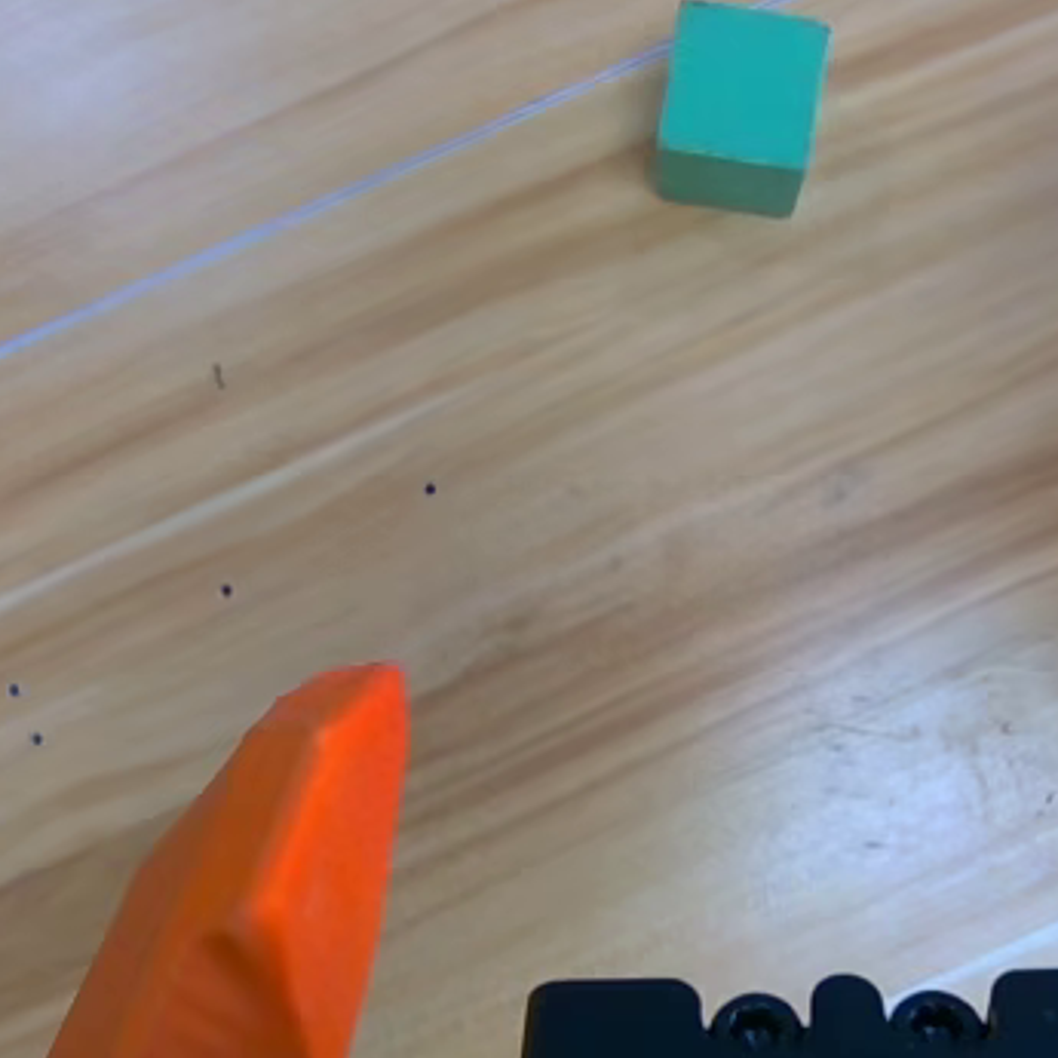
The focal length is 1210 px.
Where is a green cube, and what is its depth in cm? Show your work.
Position in the image: (743, 84)
Opposite edges: (724, 206), (757, 9)
Span in pixels = √((757 - 724)² + (206 - 9)²) = 200 px
Real span ≈ 5.1 cm
Depth = focal length × real span / span in pixels = 1210 × 5.1 / 200 = 30.9 cm
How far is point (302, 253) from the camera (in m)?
0.35
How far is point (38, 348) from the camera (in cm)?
35.2
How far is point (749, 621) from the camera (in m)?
0.36
